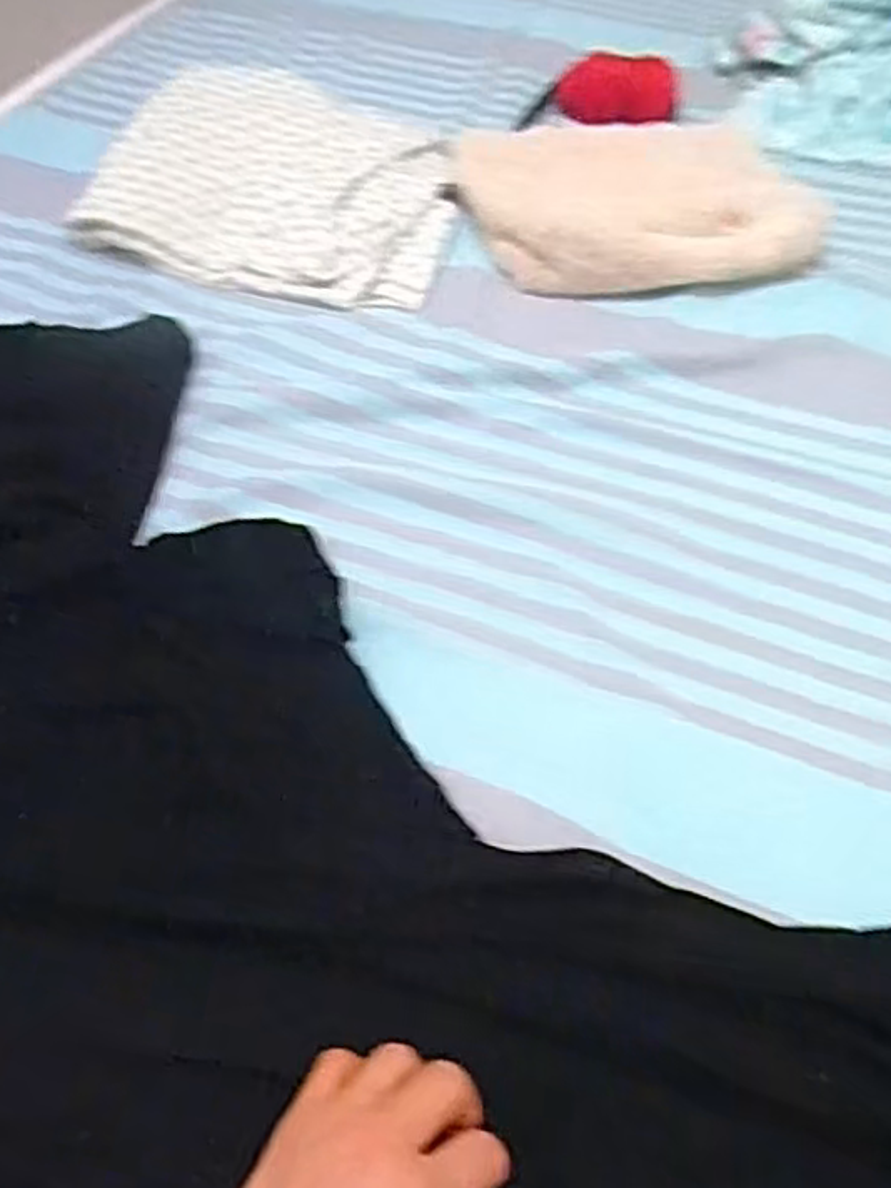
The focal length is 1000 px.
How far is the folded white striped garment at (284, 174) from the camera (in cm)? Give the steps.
Edge pixels: (115, 136), (443, 249)
True size ≈ 31.6 cm
Apparent size = √((443 − 115)² + (249 − 136)²) = 347 px
Distance from the camera = focal length × true size / apparent size = 1000 × 31.6 / 347 = 91.1 cm
